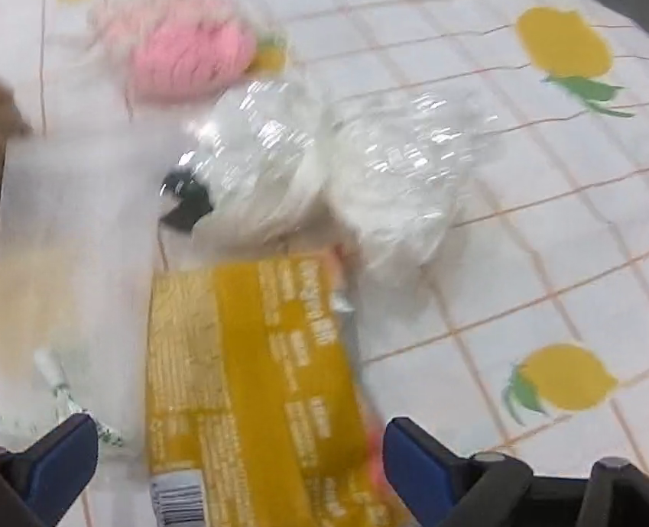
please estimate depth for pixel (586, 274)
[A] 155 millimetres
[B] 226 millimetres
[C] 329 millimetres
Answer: [B] 226 millimetres
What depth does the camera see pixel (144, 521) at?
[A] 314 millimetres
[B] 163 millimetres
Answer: [B] 163 millimetres
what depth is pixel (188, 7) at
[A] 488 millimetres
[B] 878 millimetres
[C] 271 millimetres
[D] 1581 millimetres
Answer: [C] 271 millimetres
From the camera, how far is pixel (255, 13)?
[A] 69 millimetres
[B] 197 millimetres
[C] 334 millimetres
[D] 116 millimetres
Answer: [C] 334 millimetres
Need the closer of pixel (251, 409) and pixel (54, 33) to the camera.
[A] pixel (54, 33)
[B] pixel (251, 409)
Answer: [B] pixel (251, 409)
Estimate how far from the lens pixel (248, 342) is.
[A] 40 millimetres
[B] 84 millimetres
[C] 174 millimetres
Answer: [C] 174 millimetres
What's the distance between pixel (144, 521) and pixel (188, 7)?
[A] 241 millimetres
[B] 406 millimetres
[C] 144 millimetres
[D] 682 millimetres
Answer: [A] 241 millimetres
